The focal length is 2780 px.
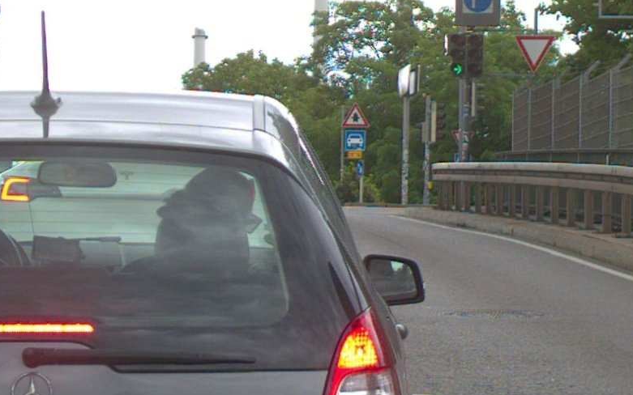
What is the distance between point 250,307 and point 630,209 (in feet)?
88.7

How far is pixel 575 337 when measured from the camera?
19195 millimetres

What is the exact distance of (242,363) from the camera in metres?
5.86

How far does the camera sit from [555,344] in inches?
726

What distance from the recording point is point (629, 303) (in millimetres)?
22653

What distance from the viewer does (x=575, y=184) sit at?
36604 millimetres

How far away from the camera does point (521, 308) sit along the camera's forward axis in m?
21.4

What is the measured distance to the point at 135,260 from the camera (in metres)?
5.76

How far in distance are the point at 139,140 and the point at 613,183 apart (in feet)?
92.4

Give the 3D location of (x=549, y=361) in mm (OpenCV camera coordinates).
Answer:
(1437, 1008, 17214)

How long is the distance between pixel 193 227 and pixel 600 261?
23549mm

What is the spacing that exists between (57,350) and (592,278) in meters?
20.9

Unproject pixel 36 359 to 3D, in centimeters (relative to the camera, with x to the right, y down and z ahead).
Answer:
(-58, 33, 574)

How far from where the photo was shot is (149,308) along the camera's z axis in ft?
20.3

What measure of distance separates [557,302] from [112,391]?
17.0 m

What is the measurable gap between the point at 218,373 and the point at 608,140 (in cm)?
3448

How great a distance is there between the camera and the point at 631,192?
107 ft

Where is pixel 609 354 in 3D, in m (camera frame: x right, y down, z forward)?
(1.87, 0.99, 17.77)
